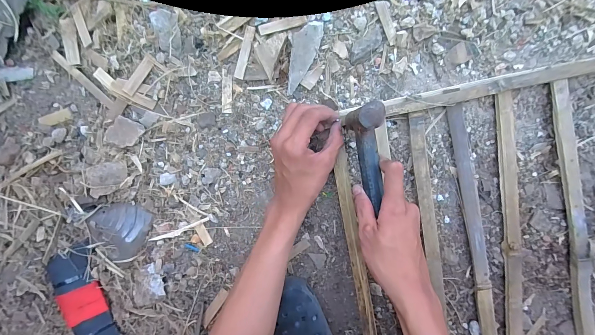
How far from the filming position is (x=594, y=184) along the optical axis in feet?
1.318

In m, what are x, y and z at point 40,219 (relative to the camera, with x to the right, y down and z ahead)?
(-0.410, 0.082, 0.445)

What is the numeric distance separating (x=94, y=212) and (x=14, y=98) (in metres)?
0.221

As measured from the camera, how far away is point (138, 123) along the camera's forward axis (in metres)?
0.411

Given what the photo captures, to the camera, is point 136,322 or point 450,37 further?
point 136,322

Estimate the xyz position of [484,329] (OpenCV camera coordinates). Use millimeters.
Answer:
(291, 252, 435)

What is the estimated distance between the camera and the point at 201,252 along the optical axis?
1.455 ft

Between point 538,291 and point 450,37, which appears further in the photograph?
point 538,291

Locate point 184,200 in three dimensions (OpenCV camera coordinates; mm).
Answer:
(-175, 52, 433)

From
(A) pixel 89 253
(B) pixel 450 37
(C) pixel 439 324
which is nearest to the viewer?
(C) pixel 439 324

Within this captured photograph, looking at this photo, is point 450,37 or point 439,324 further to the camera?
point 450,37

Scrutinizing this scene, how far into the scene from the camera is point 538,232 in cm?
41.5

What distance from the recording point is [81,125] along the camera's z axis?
0.425m

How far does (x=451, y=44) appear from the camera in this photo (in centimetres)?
38.4

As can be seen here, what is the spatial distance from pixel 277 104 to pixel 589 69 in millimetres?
414

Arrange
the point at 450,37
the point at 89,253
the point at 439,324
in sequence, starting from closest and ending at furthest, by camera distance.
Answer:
the point at 439,324
the point at 450,37
the point at 89,253

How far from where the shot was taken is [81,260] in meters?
0.430

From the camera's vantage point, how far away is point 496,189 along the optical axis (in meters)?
0.410

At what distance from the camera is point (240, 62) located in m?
0.398

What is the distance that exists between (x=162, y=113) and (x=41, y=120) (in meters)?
0.195

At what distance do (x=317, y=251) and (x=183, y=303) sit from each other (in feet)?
0.756

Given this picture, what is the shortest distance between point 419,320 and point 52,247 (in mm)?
518

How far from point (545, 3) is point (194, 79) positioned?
488 mm
